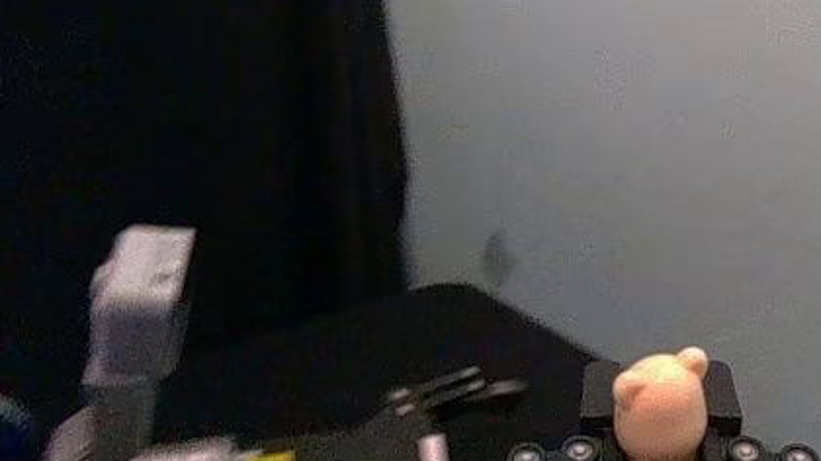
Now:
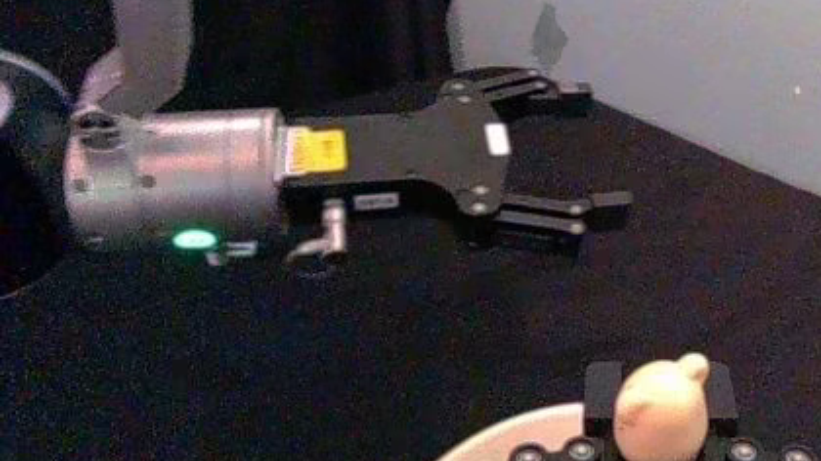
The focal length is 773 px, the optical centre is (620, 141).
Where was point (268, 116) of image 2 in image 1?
[223, 447]
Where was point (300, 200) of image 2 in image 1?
out of view
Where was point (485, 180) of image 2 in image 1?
out of view
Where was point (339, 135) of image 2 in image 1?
[287, 459]
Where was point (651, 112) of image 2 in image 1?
[594, 343]
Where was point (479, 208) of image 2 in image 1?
out of view
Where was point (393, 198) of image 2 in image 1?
out of view
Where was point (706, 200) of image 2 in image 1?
hidden
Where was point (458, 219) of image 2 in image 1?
out of view
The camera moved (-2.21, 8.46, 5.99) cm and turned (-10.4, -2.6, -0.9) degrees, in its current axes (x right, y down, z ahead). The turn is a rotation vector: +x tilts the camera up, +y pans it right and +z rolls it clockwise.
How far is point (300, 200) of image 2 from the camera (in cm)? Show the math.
Same point in image 1: out of view, so can't triangulate
Depth ~ 32.2 cm
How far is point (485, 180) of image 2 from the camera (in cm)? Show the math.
Same point in image 1: out of view, so can't triangulate
Depth ~ 33.3 cm
